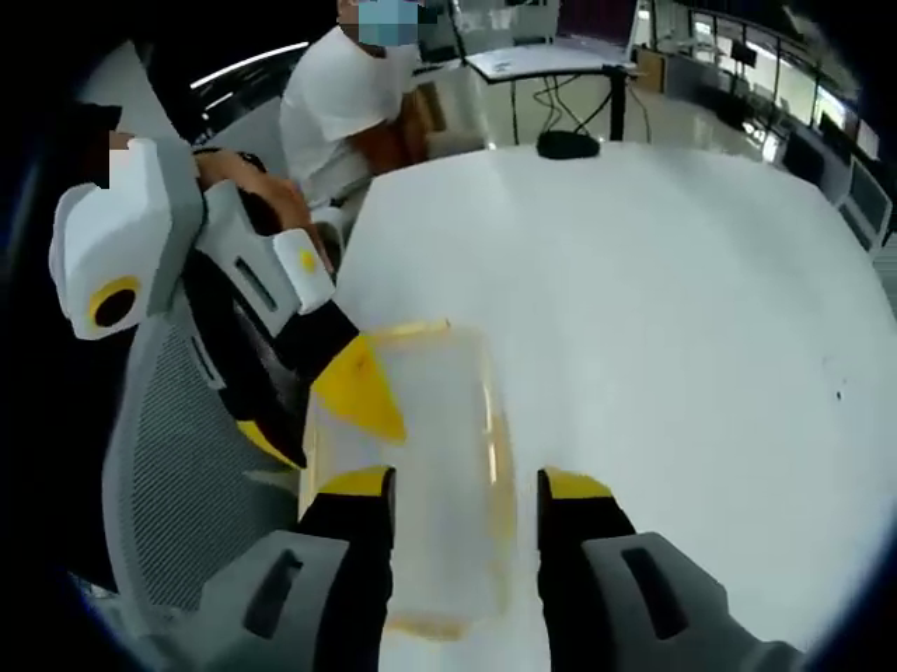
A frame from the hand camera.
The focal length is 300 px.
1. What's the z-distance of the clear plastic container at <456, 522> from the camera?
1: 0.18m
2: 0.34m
1: 0.18m
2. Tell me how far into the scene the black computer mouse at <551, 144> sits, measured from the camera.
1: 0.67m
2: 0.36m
2: 0.36m
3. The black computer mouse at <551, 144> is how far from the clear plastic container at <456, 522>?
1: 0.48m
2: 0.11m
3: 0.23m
1: 0.48m
